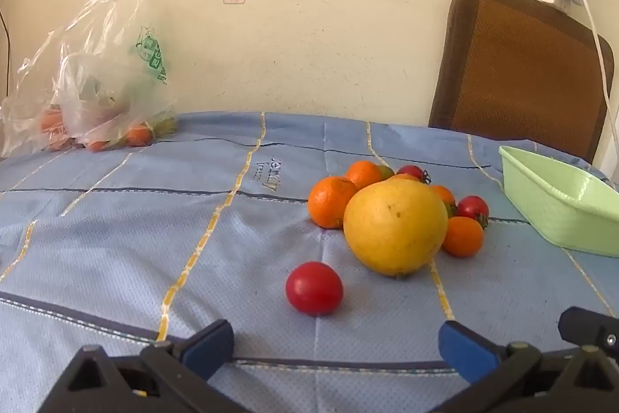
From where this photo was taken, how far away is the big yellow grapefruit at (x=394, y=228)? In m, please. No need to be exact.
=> 0.17 m
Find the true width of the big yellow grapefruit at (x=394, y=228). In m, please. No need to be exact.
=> 0.06 m
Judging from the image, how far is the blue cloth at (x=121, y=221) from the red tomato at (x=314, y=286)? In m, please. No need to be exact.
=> 0.17 m
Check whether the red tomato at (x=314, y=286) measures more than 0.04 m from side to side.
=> no
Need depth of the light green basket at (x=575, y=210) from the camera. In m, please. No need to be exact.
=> 0.23 m
